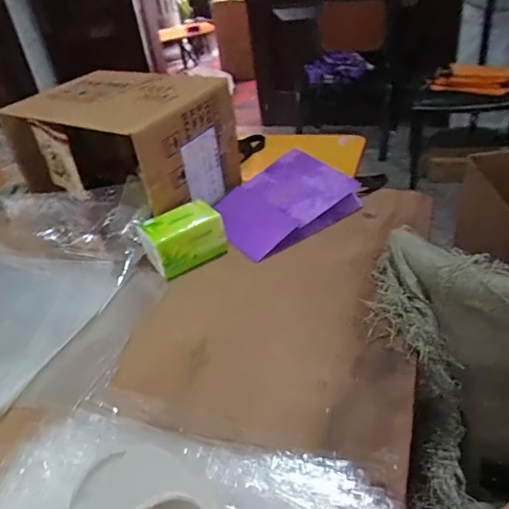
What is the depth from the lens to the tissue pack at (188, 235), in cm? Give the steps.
Opposite edges: (146, 256), (222, 218)
Physical size across the line of sight ≈ 15.5 cm
Apparent size = sqrt((222 - 146)^2 + (256 - 218)^2) = 85 px
Focal length ≈ 470 px
Distance = focal length * physical size / apparent size = 470 * 15.5 / 85 = 85.7 cm
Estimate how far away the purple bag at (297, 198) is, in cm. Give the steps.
Opposite edges: (228, 241), (350, 176)
Physical size across the line of sight ≈ 28.4 cm
Apparent size = sqrt((350 - 228)^2 + (241 - 176)^2) = 138 px
Distance = focal length * physical size / apparent size = 470 * 28.4 / 138 = 96.7 cm
